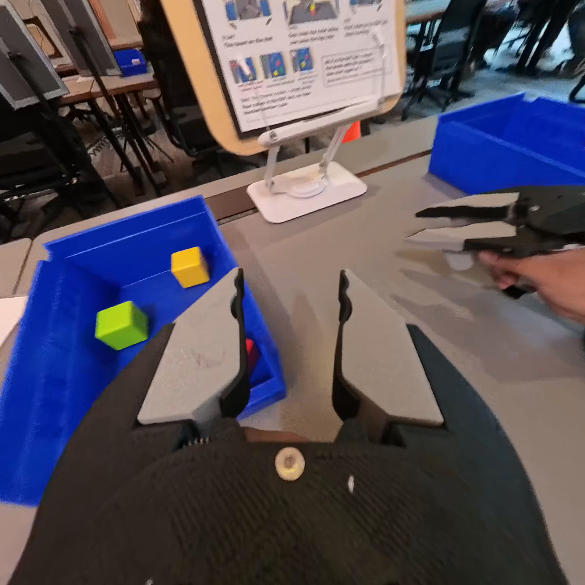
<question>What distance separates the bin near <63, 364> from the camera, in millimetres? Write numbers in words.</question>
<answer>two hundred fifty-seven millimetres</answer>
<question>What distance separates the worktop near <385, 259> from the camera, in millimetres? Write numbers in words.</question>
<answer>three hundred eighty-eight millimetres</answer>
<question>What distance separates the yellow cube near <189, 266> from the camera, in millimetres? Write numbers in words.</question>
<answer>three hundred fifty-four millimetres</answer>
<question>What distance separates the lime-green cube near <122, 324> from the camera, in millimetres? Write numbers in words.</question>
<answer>two hundred ninety-nine millimetres</answer>
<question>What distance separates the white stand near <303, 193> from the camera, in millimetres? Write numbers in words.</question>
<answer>five hundred seven millimetres</answer>
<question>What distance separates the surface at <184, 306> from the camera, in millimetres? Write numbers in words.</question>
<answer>three hundred sixty-two millimetres</answer>
